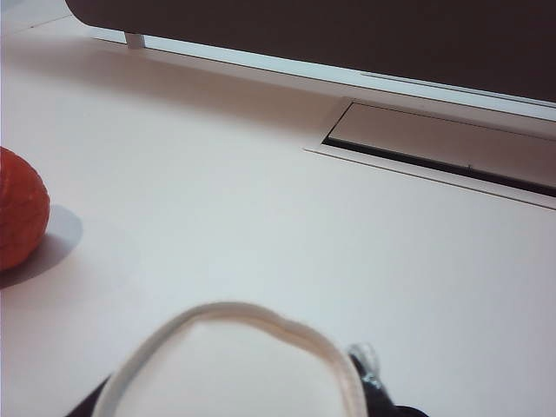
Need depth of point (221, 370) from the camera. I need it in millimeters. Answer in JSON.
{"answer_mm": 182}
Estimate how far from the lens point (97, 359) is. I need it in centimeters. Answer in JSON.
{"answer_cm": 18.9}
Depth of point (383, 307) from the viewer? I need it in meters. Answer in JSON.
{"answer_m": 0.214}
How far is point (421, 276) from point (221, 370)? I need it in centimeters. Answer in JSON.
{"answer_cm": 12.4}
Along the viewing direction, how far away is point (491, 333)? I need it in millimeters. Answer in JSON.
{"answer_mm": 203}
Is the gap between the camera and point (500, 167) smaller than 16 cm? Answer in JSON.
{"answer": false}
